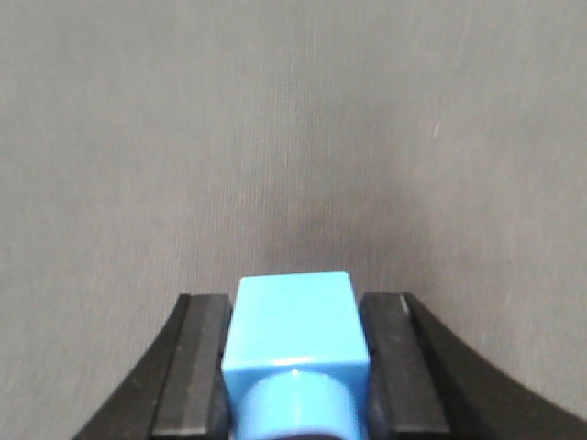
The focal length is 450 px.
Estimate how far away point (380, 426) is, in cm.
8.0
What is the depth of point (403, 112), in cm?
31.5
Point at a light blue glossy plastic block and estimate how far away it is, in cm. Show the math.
Position in the image: (296, 359)
Edge pixels: (224, 356), (368, 356)
Apparent span = 368 - 224 = 144 px
True span ≈ 2.7 cm
Distance = focal length · true span / apparent span = 450 · 2.7 / 144 = 8.4 cm
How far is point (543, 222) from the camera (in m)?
0.277
